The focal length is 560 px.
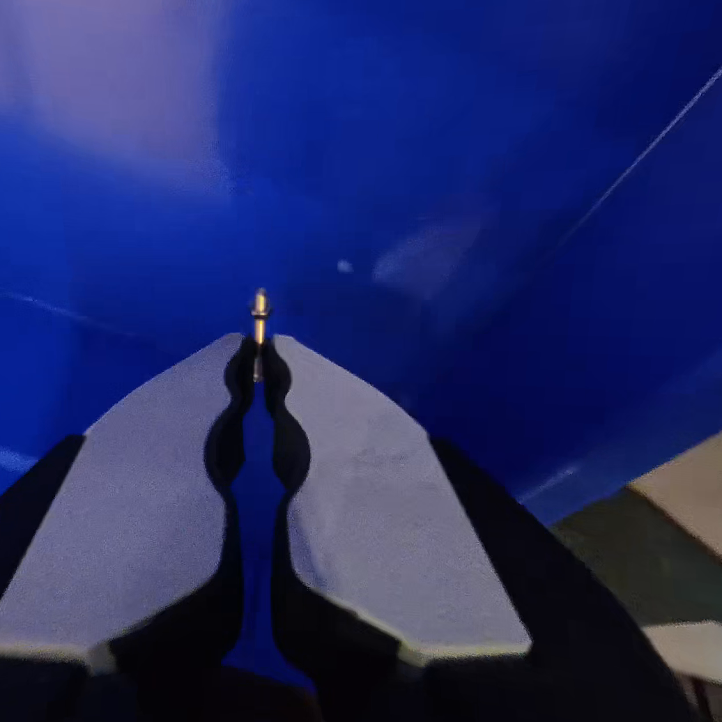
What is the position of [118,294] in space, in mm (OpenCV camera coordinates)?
(-72, -19, 153)

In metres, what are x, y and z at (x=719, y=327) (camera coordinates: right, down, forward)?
(0.052, -0.005, 0.098)

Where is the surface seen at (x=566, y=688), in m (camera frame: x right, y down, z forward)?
(0.020, 0.035, 0.063)

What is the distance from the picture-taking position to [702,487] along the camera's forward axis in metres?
0.208

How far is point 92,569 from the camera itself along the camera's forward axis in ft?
0.214

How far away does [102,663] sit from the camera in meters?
0.056

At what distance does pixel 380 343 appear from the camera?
16.3 centimetres

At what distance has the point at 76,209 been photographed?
5.23 inches

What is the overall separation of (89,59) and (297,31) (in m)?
0.043

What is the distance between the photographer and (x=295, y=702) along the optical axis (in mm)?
118

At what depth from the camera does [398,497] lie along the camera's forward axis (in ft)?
0.277

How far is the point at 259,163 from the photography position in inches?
4.93

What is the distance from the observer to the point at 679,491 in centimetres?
21.1
